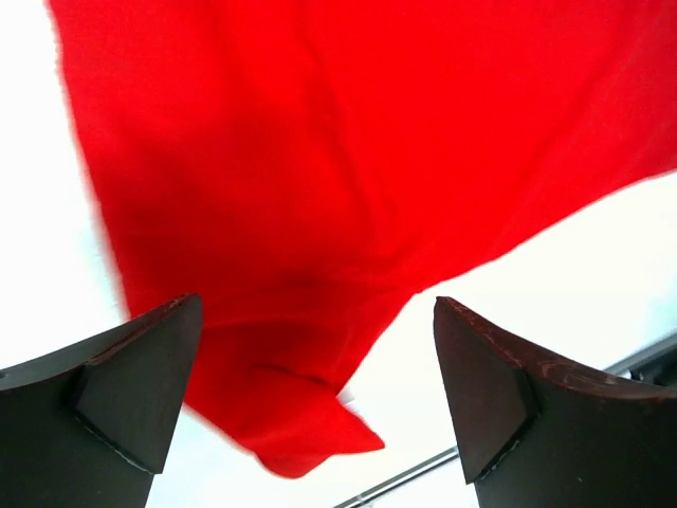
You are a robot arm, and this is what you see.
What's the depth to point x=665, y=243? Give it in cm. 35.6 cm
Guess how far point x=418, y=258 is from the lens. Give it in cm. 27.8 cm
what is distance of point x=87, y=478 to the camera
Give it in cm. 8.3 cm
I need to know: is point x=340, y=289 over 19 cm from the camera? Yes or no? yes
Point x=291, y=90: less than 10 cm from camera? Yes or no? no
